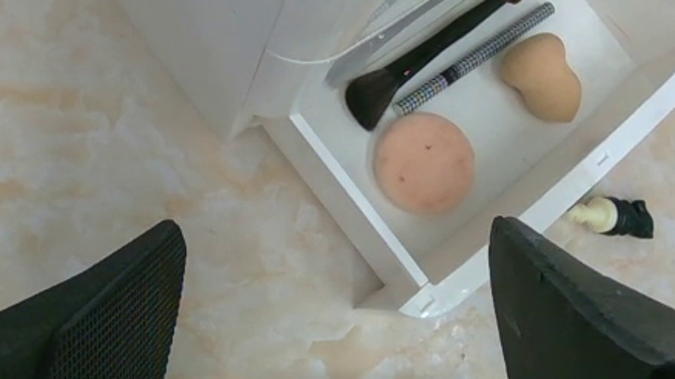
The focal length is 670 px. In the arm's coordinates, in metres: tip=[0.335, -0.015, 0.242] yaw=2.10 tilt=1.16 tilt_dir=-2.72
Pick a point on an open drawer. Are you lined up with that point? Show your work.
Open drawer: pixel (658, 73)
Spot straight below the gripper: (239, 296)
Gap right in the image ≈ 0.234 m
Gap up in the image ≈ 0.127 m
Image right, in the arm's axes = (cos(yaw), sin(yaw)) = (cos(2.10), sin(2.10)) = (-0.505, 0.863)
Image up, in the arm's axes = (-sin(yaw), cos(yaw)) = (-0.863, -0.505)
Move = gap right × image right + gap up × image up = 0.234 × (-0.505, 0.863) + 0.127 × (-0.863, -0.505) = (-0.228, 0.138) m
Goal = tip + move = (0.335, -0.015) + (-0.228, 0.138) = (0.107, 0.123) m
Distance to move = √((-0.228)² + 0.138²) = 0.267 m
Lined up (within 0.02 m)? 0.267 ≥ 0.02, so no
